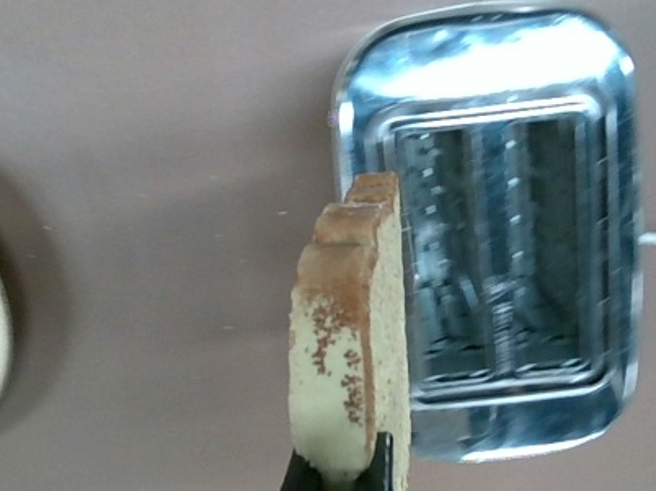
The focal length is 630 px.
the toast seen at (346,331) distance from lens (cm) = 13.0
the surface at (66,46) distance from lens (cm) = 49.1
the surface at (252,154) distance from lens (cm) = 50.2
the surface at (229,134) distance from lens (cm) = 50.0
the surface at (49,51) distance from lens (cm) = 49.3
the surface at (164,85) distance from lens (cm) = 49.3
